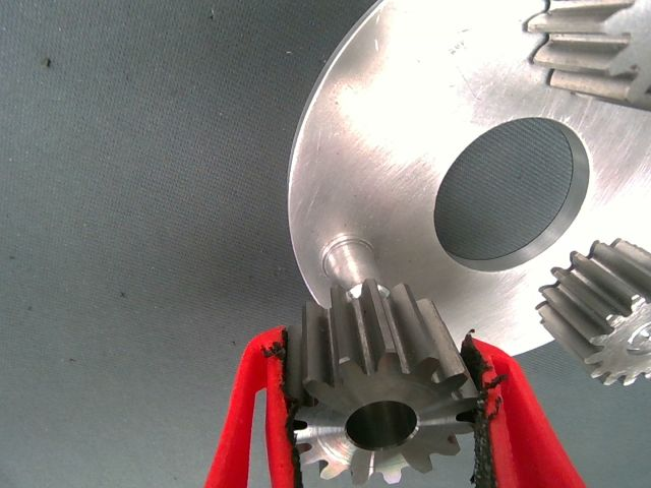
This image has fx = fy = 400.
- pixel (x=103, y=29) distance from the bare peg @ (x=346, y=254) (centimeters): 8.2
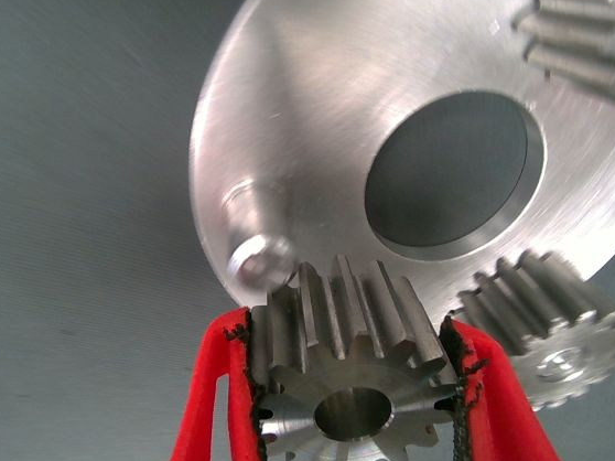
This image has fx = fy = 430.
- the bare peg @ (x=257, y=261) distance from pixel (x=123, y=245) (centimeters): 4.3
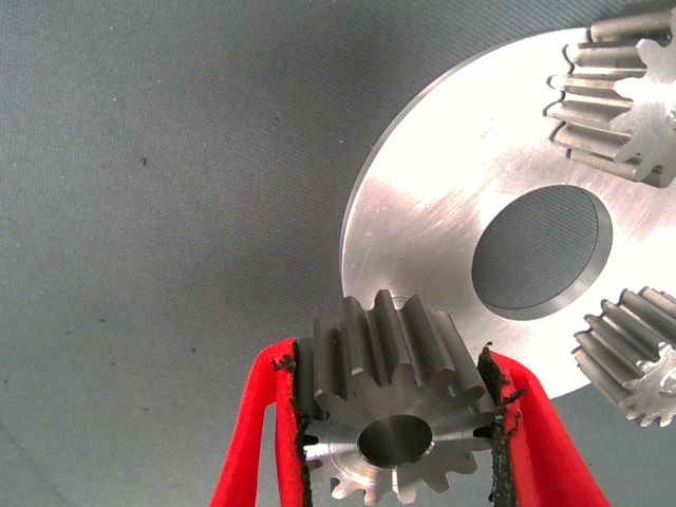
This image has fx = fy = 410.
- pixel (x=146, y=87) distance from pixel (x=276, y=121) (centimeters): 3.5
